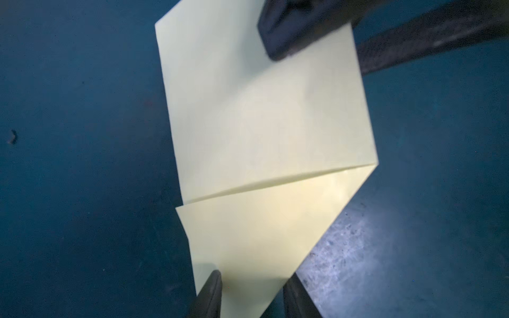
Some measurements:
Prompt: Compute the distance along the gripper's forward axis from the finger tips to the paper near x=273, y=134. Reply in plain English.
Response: Around 20 mm forward.

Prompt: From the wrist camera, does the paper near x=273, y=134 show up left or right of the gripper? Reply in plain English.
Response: I'm going with right.

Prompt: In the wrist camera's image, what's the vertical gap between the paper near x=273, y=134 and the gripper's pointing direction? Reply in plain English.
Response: Go 62 mm up.

